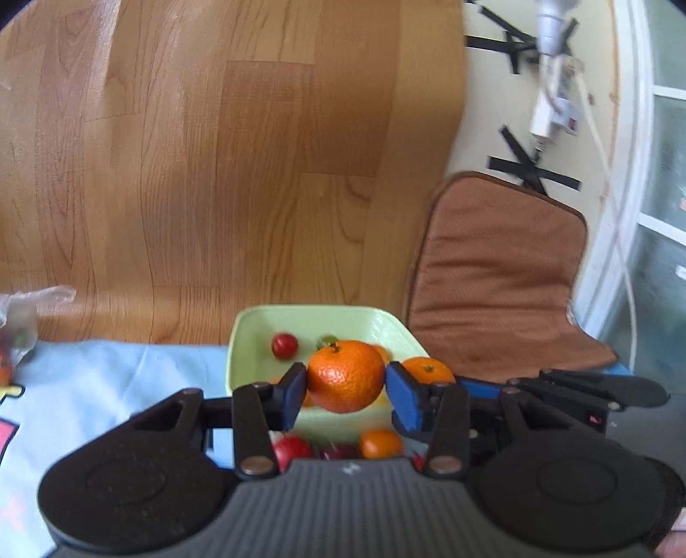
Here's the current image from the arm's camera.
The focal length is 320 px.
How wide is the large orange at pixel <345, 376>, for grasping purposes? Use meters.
0.037 m, roughly.

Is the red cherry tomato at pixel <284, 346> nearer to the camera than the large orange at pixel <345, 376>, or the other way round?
the large orange

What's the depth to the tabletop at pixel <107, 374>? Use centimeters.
Looks like 24.2 cm.

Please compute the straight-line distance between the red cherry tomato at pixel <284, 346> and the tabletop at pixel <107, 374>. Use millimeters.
Roughly 192 mm in a straight line.

